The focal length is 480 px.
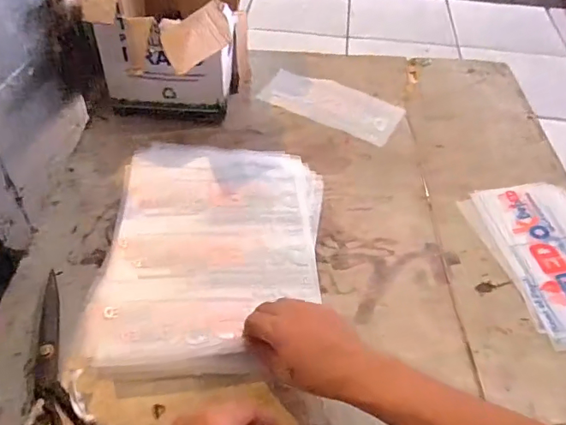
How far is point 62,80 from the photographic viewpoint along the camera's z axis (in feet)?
2.50

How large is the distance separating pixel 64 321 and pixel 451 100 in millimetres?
711

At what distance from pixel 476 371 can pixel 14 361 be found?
506mm

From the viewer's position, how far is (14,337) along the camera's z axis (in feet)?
1.68

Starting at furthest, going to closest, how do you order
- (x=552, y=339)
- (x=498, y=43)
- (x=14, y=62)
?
(x=498, y=43) > (x=14, y=62) > (x=552, y=339)

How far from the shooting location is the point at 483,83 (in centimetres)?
87.5

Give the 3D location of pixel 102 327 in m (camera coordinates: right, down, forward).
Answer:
(-0.205, 0.131, 0.529)

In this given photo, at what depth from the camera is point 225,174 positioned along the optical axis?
0.70 meters

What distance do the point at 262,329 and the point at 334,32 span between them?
164.5cm

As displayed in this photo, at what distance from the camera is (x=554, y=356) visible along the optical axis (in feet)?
1.80

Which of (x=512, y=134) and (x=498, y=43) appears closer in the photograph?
(x=512, y=134)

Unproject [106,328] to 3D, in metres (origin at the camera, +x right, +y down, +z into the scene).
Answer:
(-0.200, 0.132, 0.529)

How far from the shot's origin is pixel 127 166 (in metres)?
0.70

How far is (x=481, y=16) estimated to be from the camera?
187.3cm

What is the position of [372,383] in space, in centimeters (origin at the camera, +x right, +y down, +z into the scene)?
(7.3, 14.1, 39.8)

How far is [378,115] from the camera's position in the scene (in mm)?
831

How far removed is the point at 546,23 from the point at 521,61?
14.3cm

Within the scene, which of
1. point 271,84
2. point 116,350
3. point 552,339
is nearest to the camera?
point 116,350

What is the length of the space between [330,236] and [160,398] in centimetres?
30.4

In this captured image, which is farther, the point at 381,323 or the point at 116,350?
the point at 381,323

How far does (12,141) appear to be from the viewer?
0.67 m

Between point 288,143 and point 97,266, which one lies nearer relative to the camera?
point 97,266

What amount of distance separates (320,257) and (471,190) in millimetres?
266
